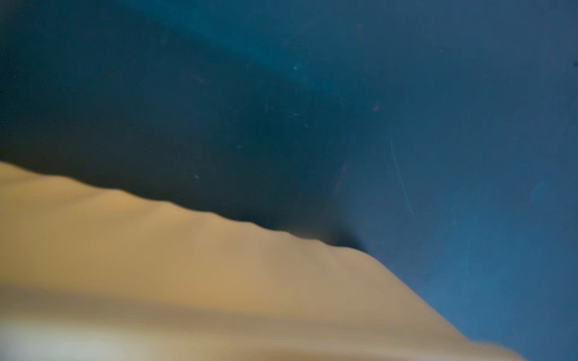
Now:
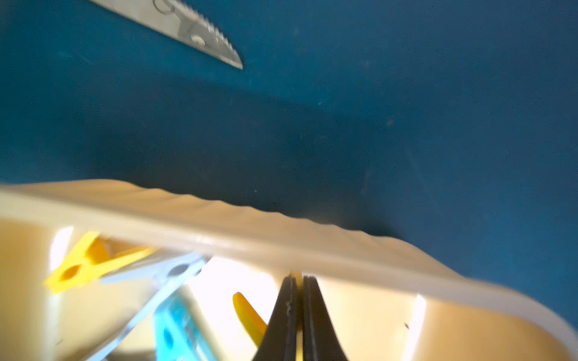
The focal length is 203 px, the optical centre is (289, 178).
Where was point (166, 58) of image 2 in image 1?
out of view
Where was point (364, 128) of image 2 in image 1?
[345, 110]
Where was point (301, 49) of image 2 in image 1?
out of view
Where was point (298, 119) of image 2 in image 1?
[264, 84]
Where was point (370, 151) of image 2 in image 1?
[349, 140]
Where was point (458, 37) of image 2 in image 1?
[458, 19]
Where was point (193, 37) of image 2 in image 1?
out of view
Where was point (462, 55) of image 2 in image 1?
[458, 42]
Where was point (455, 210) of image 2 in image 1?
[427, 215]
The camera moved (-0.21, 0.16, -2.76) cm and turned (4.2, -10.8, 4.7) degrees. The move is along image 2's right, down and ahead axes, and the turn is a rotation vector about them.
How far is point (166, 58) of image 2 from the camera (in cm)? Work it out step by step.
Same point in image 1: out of view, so can't triangulate
Depth ≈ 11.0 cm
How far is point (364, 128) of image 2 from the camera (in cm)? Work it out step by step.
Same point in image 1: (345, 110)
Lens distortion: small
Corrected for the turn = (345, 110) rotated by (-4.2, 10.8, -4.7) degrees = (381, 116)
Parallax in x = 381 − 364 = 17 px
Pixels from centre = 381 − 289 = 92 px
Depth = (focal length × move right − pixels from centre × move ahead) ÷ parallax = (203 × (-0.21) − 92 × (-2.76)) ÷ 17 = (-42.63 − (-253.92)) ÷ 17 = 211.29 ÷ 17 = 12.4 cm
